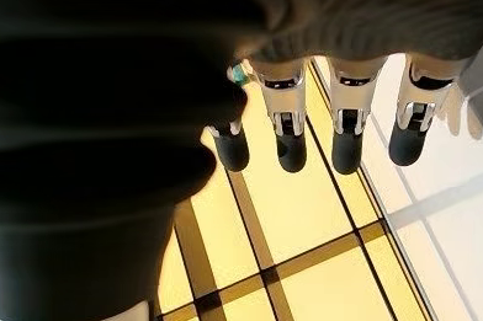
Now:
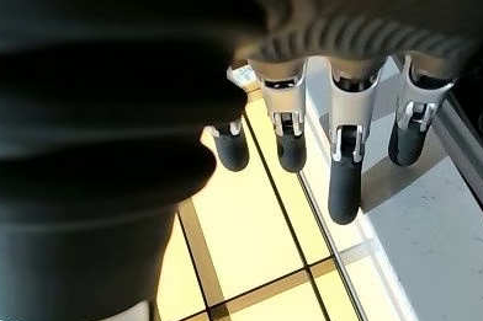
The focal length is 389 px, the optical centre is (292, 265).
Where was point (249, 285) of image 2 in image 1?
[299, 249]
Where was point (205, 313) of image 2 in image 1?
[258, 276]
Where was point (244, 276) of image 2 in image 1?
[292, 240]
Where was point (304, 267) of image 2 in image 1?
[353, 230]
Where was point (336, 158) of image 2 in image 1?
on the gripper
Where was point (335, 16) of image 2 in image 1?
on the gripper
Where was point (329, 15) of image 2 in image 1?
on the gripper
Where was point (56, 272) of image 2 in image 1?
on the gripper
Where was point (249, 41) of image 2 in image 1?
on the gripper
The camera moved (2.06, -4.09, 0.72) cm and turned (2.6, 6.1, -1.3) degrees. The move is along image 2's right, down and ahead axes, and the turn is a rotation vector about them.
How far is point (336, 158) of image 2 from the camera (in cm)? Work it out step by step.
In image 1: it moves with the camera, so can't triangulate
Depth: about 13.0 cm
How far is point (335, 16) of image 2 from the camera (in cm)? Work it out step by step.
In image 1: it moves with the camera, so can't triangulate
Depth: about 6.6 cm
